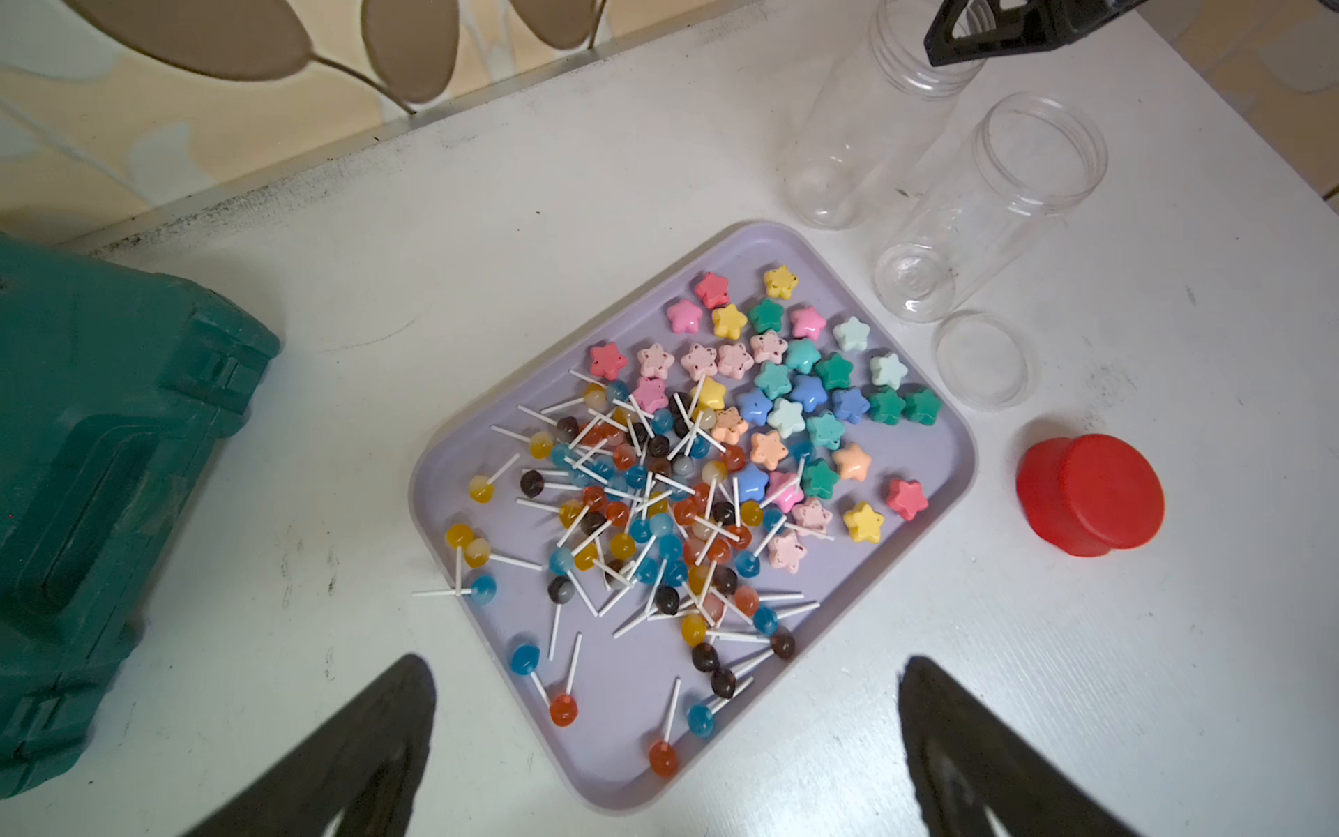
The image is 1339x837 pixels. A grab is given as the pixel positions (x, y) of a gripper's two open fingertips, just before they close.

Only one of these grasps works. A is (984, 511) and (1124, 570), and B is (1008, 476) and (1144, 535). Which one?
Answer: B

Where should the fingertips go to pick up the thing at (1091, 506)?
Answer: [[1050, 423], [1103, 573]]

